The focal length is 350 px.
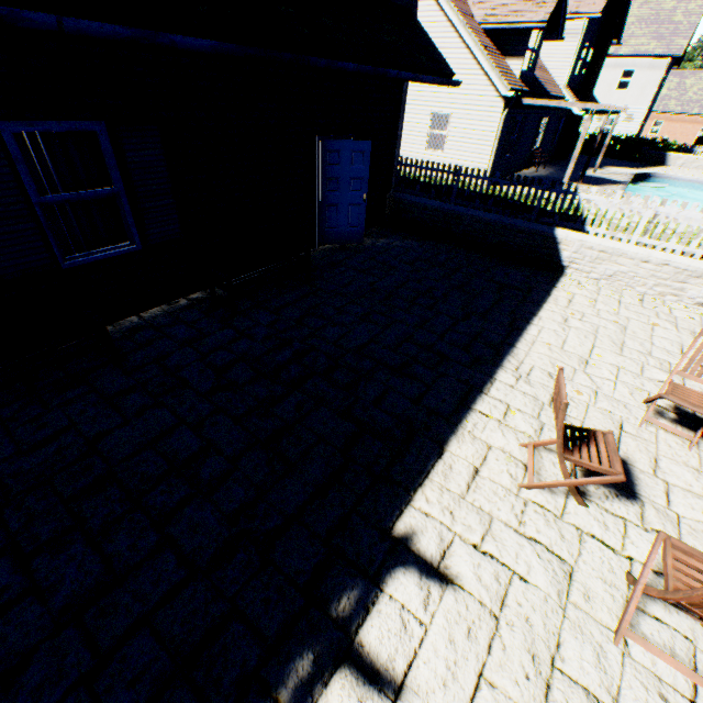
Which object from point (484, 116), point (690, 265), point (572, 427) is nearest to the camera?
point (572, 427)

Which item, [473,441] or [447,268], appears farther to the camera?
[447,268]

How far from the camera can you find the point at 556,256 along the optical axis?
8.02m

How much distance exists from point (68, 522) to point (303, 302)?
4.25m

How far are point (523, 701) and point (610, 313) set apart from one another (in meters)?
6.44

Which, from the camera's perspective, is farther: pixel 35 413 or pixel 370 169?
pixel 370 169

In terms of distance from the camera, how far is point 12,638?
232 cm

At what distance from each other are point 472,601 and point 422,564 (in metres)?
0.43

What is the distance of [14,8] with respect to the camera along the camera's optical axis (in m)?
2.65

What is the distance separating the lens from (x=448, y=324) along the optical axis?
589 cm

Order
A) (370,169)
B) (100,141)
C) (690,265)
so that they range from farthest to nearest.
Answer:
(370,169) > (690,265) > (100,141)

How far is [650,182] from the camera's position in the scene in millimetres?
22875

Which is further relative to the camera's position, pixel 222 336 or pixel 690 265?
pixel 690 265

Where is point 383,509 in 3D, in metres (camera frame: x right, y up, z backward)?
(0.30, -1.44, -3.21)

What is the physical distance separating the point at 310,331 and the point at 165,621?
380cm

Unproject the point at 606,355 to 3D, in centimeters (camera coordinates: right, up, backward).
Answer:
(396, -6, -545)

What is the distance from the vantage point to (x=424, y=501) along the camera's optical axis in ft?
10.8

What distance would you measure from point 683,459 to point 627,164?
101 ft

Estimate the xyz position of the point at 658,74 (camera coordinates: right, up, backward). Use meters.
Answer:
(25.90, 23.40, -29.66)

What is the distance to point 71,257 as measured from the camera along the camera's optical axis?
15.1 ft

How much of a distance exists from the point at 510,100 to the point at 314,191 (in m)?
11.4

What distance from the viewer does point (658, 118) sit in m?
44.2

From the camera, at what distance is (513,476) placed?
3.58m
